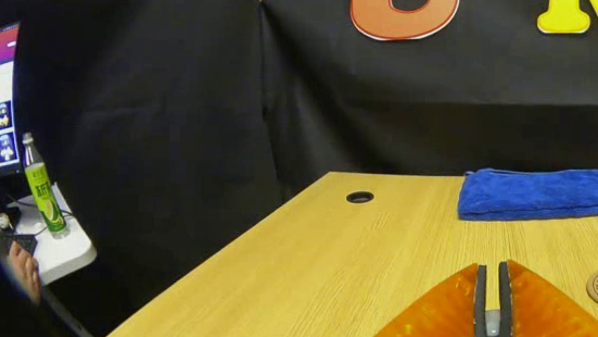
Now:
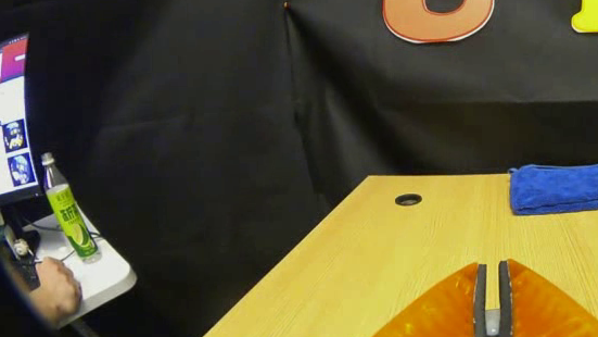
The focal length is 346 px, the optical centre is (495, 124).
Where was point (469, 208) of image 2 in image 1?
[416, 209]
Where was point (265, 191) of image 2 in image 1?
[231, 183]
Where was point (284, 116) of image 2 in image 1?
[253, 110]
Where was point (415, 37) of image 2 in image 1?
[379, 34]
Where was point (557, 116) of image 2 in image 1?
[518, 119]
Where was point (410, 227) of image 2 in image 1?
[355, 225]
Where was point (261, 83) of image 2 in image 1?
[232, 76]
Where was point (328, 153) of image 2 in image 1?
[293, 147]
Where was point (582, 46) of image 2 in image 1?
[549, 47]
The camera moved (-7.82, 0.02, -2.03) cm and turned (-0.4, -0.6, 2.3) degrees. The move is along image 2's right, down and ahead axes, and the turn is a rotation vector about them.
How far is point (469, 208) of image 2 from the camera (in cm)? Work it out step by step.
Same point in image 1: (416, 209)
Lens distortion: too large to triangulate
Depth by eye ≈ 59.4 cm
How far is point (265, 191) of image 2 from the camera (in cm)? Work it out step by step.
Same point in image 1: (231, 183)
Lens distortion: too large to triangulate
Depth by eye ≈ 67.1 cm
